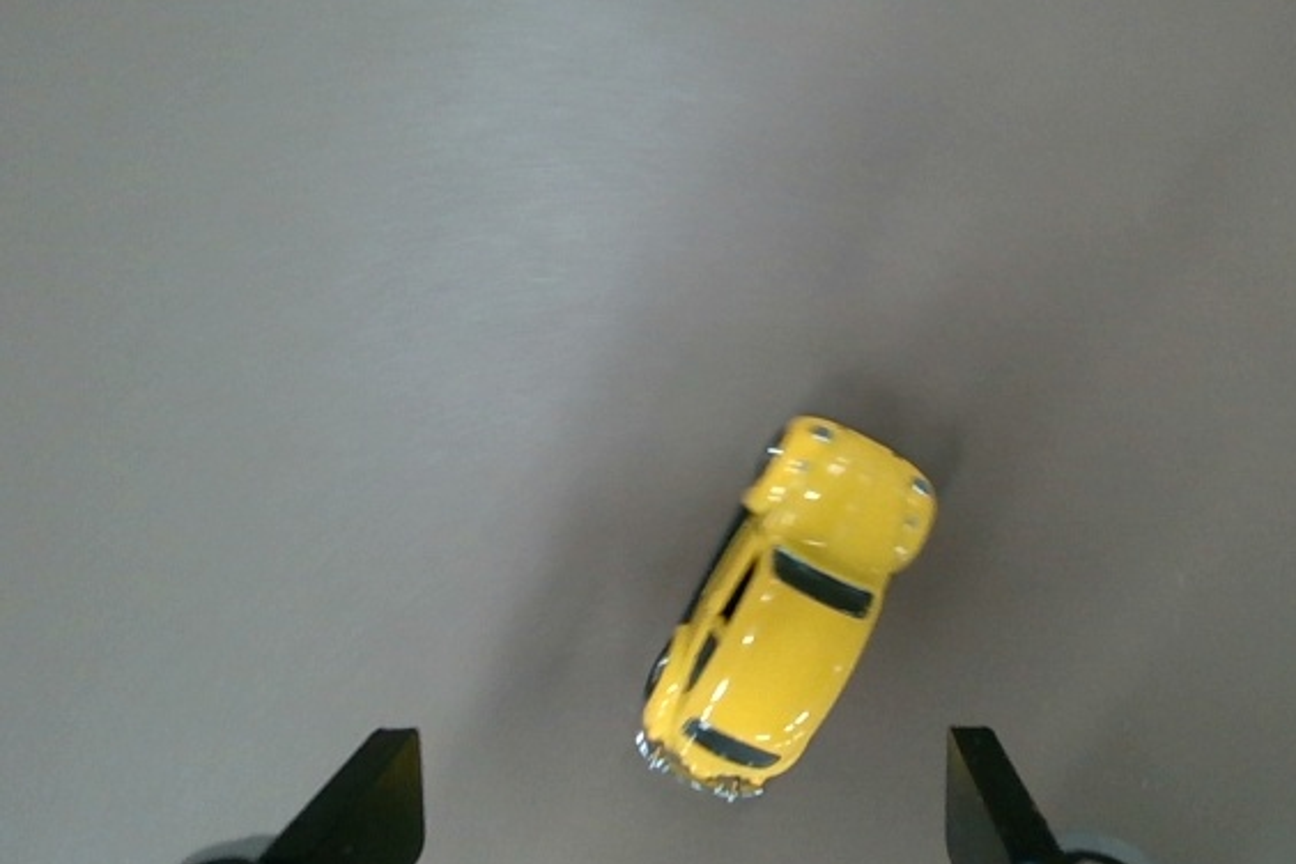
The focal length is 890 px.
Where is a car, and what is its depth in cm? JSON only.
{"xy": [773, 633], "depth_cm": 22.6}
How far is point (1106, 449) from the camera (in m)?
0.261
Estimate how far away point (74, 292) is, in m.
0.232
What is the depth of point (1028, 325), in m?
0.254
